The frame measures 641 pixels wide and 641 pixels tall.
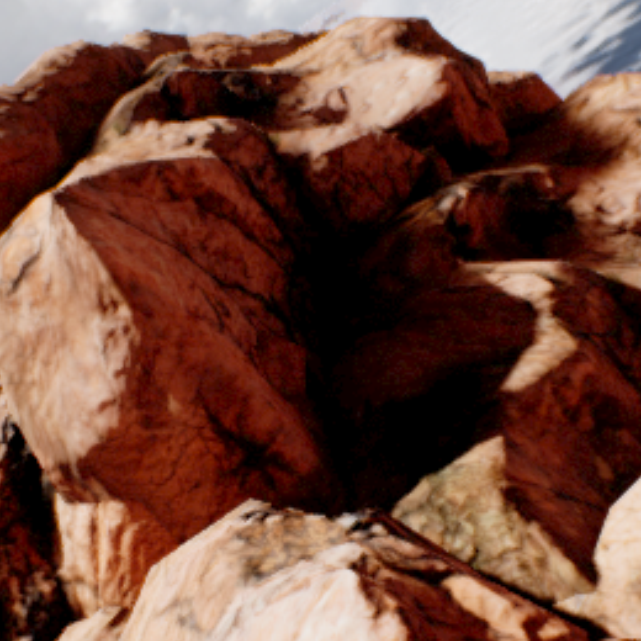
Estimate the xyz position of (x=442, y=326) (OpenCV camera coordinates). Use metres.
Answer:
(4.05, 0.33, 27.61)

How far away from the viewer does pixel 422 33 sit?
45.1 metres

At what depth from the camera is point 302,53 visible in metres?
49.7

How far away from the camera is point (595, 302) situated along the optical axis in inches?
1115

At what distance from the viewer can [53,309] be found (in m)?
23.9

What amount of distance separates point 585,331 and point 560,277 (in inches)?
102

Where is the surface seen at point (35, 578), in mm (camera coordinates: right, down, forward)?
(-10111, 9110, 26261)

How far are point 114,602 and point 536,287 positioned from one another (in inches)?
699

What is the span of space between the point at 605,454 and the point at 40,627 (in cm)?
1917

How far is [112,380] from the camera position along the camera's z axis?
22331mm

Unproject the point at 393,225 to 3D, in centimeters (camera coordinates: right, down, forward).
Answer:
(280, -370, 3316)

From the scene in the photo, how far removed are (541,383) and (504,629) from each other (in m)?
11.0

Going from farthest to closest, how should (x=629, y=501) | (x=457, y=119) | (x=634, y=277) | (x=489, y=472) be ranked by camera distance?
1. (x=457, y=119)
2. (x=634, y=277)
3. (x=489, y=472)
4. (x=629, y=501)

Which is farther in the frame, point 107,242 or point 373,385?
point 373,385

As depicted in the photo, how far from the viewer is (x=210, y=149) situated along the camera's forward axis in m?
33.7

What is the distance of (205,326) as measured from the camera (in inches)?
968

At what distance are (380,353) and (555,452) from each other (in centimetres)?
780

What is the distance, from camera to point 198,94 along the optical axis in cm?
3965

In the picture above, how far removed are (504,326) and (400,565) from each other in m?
14.4

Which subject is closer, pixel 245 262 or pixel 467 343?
pixel 467 343

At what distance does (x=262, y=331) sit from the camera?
28.6 m

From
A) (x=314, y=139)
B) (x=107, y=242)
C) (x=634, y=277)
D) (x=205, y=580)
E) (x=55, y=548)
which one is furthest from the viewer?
(x=314, y=139)

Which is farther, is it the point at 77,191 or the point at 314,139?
the point at 314,139
